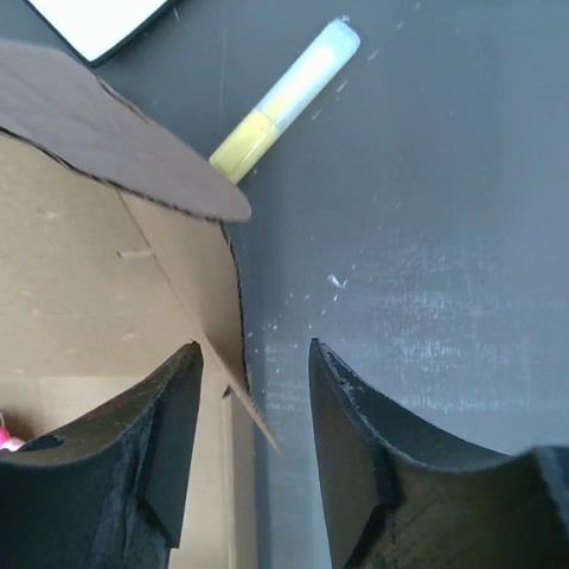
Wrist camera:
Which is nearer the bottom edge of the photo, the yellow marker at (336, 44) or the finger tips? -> The finger tips are nearer the bottom of the photo than the yellow marker at (336, 44).
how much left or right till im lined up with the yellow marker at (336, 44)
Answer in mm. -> 46 mm to the right, more or less.
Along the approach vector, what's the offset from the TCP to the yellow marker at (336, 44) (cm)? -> About 21.2 cm.
